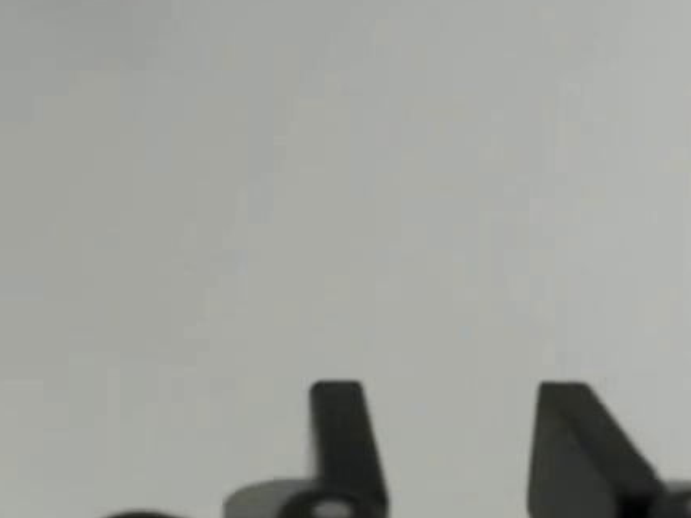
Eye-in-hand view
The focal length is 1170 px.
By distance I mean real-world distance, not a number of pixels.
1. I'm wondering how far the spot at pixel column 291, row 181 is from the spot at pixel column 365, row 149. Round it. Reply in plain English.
The distance of the spot at pixel column 365, row 149 from the spot at pixel column 291, row 181 is about 2cm.
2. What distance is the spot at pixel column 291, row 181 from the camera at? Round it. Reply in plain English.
The spot at pixel column 291, row 181 sits 26cm from the camera.
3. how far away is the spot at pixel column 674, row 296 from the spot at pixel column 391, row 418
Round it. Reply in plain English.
From the spot at pixel column 391, row 418 to the spot at pixel column 674, row 296 it is 8cm.
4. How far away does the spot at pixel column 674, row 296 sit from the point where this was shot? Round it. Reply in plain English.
Looking through the camera, the spot at pixel column 674, row 296 is about 29cm away.
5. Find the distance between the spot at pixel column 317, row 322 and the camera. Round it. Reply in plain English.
The image puts the spot at pixel column 317, row 322 at a depth of 29cm.
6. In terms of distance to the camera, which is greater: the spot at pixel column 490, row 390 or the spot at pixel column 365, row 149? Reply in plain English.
In terms of distance to the camera, between the spot at pixel column 490, row 390 and the spot at pixel column 365, row 149 the larger belongs to the spot at pixel column 490, row 390.
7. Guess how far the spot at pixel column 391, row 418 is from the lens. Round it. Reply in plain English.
The camera's distance to the spot at pixel column 391, row 418 comes out to 31cm.
